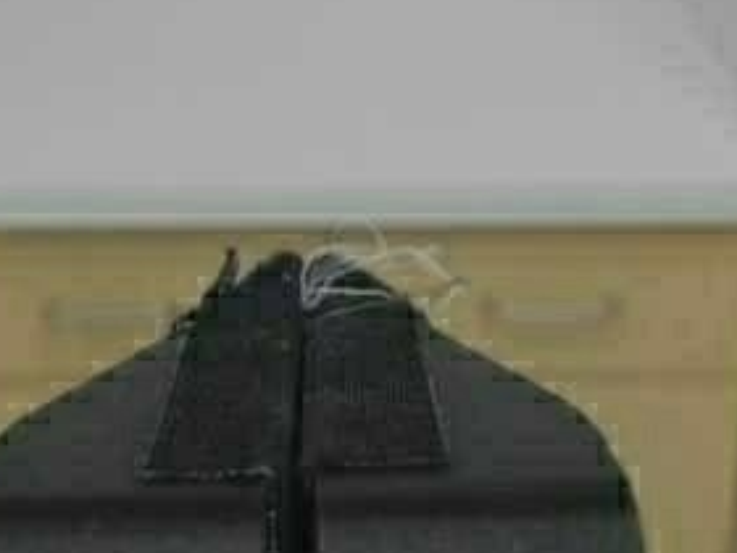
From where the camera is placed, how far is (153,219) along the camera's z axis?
1233 millimetres

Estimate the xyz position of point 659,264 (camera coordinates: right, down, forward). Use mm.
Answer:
(219, -9, 1283)

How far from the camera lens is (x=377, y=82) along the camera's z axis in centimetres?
139.2

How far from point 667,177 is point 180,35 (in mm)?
472

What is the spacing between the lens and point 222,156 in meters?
1.263

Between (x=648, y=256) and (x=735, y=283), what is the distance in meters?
0.073

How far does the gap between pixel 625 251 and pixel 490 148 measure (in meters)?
0.127

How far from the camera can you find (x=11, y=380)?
4.298 ft

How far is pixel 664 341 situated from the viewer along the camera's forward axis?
131.7 centimetres

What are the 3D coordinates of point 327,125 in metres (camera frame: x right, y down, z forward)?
(-0.031, -0.117, 1.313)

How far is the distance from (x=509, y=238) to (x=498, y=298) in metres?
0.053

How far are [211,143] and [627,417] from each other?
39.0cm

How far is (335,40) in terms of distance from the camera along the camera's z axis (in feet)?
4.848

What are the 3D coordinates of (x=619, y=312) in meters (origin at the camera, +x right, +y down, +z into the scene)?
(0.192, 0.027, 1.303)

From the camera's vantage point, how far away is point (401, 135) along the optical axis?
1299 millimetres

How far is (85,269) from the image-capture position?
1266mm

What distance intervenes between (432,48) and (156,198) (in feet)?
1.134

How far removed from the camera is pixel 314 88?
54.23 inches
